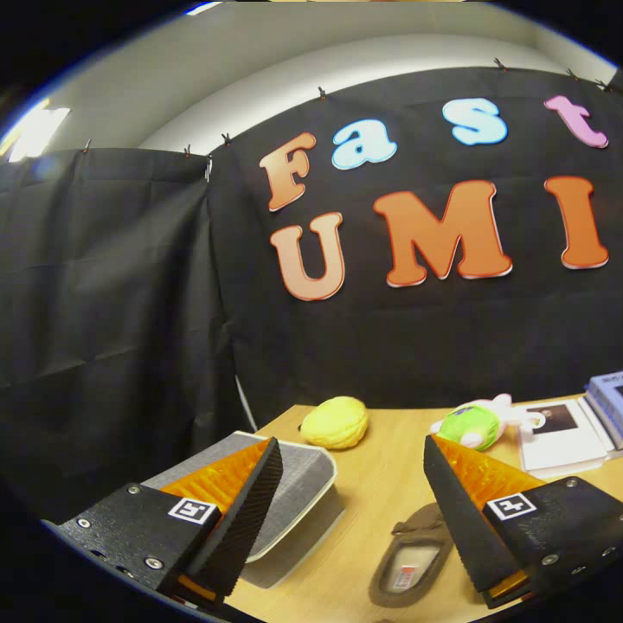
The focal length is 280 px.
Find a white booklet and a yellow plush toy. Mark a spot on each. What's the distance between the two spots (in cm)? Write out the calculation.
White booklet: pixel (561, 435), depth ~ 39.7 cm
Yellow plush toy: pixel (334, 421), depth ~ 59.4 cm
Difference in the image plane ~ 44.7 cm
Depth difference = 59.4 - 39.7 = 19.7 cm
Straight-line distance = sqrt(difference in the image plane**2 + depth difference**2) = sqrt(44.7**2 + 19.7**2) = 48.8 cm
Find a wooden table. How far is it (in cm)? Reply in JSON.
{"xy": [389, 484], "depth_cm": 44.8}
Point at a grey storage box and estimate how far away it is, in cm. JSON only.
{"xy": [302, 484], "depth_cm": 29.5}
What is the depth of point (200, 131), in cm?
122.0
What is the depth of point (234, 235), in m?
1.10
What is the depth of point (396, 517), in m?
0.35
